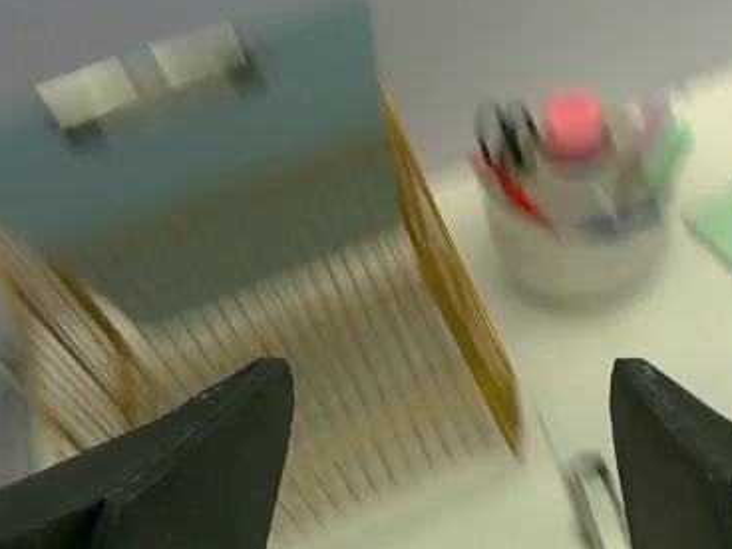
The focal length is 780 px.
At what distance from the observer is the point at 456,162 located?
70.5cm

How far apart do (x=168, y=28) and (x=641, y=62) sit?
0.429 meters

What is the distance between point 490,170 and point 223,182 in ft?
0.625

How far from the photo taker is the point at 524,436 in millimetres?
525

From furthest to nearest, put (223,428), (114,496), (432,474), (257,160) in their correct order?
1. (432,474)
2. (257,160)
3. (223,428)
4. (114,496)

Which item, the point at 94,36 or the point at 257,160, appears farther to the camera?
the point at 94,36

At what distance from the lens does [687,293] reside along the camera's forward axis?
1.846 feet

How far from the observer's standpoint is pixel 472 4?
63.5 cm

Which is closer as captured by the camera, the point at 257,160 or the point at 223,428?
the point at 223,428

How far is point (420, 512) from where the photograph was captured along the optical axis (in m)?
0.511

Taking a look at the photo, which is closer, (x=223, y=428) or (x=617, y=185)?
(x=223, y=428)

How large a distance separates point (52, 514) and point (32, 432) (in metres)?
0.637

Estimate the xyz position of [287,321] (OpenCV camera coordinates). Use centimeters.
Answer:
(-6.0, 3.7, 63.0)

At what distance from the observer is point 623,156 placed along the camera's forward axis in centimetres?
54.0

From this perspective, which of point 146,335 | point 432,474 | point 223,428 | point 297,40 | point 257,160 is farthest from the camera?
point 146,335

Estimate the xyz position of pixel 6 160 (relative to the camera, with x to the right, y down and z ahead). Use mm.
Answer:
(-169, -54, 398)

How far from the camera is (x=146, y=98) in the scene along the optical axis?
39.7cm

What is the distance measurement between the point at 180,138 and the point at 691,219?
1.311ft

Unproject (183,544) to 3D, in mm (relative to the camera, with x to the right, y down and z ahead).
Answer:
(-22, 34, 100)

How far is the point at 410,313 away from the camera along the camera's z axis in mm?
607

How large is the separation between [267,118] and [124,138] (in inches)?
2.99

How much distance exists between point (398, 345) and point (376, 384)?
0.036m

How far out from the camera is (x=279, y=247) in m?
0.589
